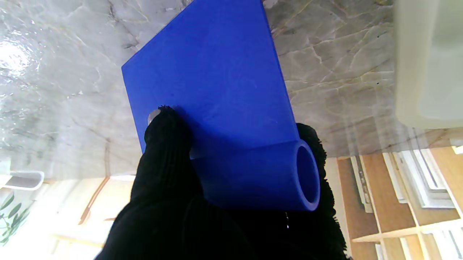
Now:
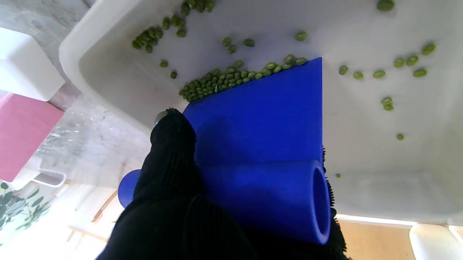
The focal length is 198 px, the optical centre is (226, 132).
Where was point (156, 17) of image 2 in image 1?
out of view
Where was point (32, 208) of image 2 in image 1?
[10, 219]
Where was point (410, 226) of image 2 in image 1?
out of view
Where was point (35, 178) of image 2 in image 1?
[7, 183]
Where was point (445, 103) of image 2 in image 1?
out of view
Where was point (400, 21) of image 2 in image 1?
out of view
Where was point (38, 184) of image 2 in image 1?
[12, 190]
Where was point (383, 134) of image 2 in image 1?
out of view
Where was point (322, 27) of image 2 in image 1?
out of view
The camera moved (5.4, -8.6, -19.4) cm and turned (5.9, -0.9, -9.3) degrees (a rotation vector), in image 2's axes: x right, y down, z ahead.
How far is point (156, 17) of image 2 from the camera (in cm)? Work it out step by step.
In image 1: out of view, so can't triangulate
Depth by eye ~ 12.1 cm
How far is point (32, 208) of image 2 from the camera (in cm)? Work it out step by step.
In image 1: (10, 219)
Lens distortion: too large to triangulate
Depth by eye ~ 88.1 cm
